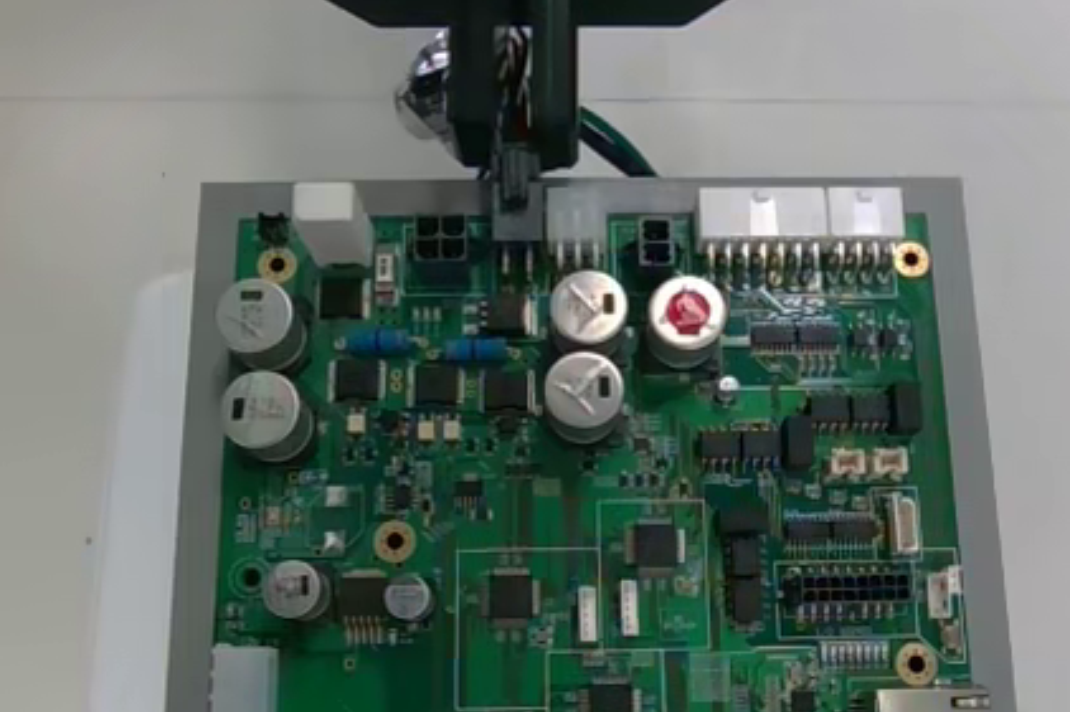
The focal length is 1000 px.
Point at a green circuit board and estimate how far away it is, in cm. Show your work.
Position in the image: (754, 578)
Endpoints: (222, 512), (952, 501)
Apparent span = √((952 - 222)² + (512 - 501)²) = 730 px
Physical span ≈ 16.7 cm
Distance = focal length · physical span / apparent span = 1000 · 16.7 / 730 = 22.9 cm
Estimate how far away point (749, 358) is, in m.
0.236
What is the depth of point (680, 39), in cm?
42.9
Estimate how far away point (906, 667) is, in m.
0.219
